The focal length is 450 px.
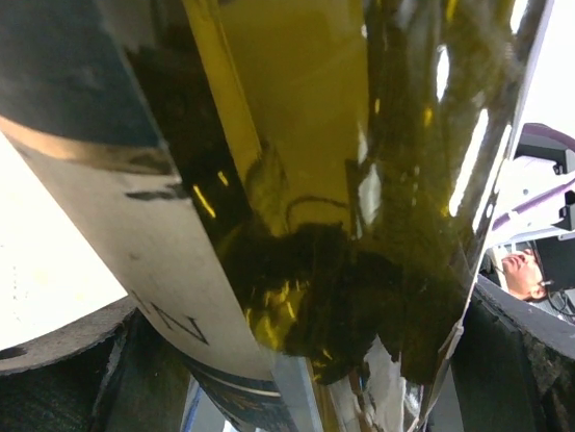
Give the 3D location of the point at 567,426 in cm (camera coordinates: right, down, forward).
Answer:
(4.3, 3.2, 6.6)

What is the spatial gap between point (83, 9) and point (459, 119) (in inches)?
1.84

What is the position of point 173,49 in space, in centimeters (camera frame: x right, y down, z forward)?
(-1.3, -1.8, 5.0)

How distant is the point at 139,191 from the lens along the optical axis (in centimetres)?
6.2

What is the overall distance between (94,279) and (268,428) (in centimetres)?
23.3

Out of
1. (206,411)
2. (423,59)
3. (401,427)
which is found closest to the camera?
(423,59)

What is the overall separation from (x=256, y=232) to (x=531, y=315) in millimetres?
64

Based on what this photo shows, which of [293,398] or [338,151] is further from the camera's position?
[293,398]

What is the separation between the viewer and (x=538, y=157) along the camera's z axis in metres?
0.421

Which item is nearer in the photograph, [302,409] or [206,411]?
[302,409]

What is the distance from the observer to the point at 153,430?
10.3 centimetres

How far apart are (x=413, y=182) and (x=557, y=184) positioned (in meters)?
0.423

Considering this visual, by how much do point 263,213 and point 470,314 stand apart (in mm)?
69

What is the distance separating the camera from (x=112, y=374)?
0.084 metres

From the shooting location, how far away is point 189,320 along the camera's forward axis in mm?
80

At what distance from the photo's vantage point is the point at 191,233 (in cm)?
6.6

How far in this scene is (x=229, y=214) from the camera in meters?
0.065

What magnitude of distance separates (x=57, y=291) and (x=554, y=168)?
1.392 feet

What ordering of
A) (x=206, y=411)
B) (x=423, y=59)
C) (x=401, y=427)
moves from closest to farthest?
(x=423, y=59), (x=401, y=427), (x=206, y=411)

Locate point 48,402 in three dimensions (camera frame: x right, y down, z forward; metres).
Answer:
(-0.033, 0.026, 0.065)

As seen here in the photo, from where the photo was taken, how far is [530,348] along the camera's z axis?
79mm

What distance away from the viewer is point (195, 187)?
0.061m
